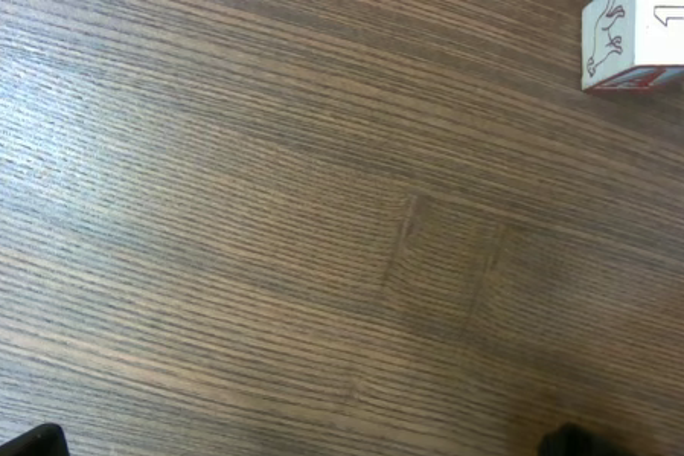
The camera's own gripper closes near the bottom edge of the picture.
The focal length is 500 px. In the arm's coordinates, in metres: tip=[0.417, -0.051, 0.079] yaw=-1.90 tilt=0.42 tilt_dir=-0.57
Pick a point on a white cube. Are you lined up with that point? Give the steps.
White cube: at (649, 37)
Where the gripper would land: (287, 355)
Offset right in the picture ≈ 0.117 m
Offset up in the picture ≈ 0.110 m
Picture right, in the arm's axes = (cos(yaw), sin(yaw)) = (cos(-1.90), sin(-1.90)) = (-0.323, -0.946)
Picture up, in the arm's axes = (-sin(yaw), cos(yaw)) = (0.946, -0.323)
Move = offset right × picture right + offset up × picture up = 0.117 × (-0.323, -0.946) + 0.110 × (0.946, -0.323) = (0.066, -0.146) m
New position = tip + move = (0.417, -0.051) + (0.066, -0.146) = (0.483, -0.197) m
Length of the move = √(0.066² + (-0.146)²) = 0.160 m
Lined up (within 0.02 m)? 0.160 ≥ 0.02, so no
